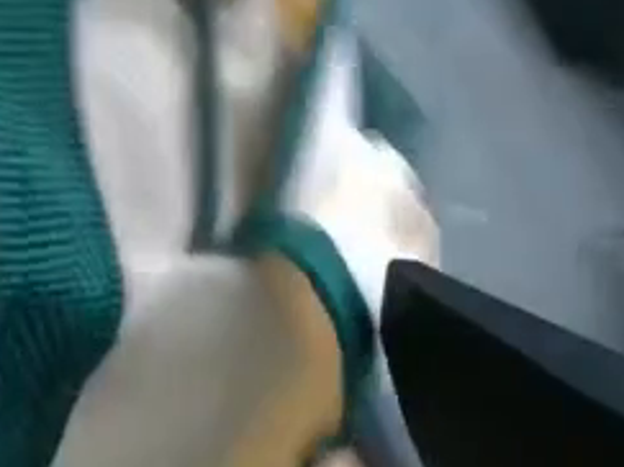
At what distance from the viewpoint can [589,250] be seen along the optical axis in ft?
7.963

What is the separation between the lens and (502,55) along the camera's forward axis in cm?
247.1

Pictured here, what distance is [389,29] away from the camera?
2172mm

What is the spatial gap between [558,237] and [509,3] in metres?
0.723

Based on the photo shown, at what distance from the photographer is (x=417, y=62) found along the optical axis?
2.202m

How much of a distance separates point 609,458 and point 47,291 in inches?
2.08

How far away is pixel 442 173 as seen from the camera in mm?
2110

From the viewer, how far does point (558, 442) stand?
0.081 m

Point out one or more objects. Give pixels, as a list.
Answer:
- green strap (21,252)

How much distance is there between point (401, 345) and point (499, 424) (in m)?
0.020

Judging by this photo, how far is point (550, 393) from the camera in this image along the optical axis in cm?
8.1

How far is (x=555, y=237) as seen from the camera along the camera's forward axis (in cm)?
233.7

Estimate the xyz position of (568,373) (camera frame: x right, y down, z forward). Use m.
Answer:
(0.022, 0.012, 0.082)

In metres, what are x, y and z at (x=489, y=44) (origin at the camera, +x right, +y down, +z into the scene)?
(0.472, -0.526, 2.444)
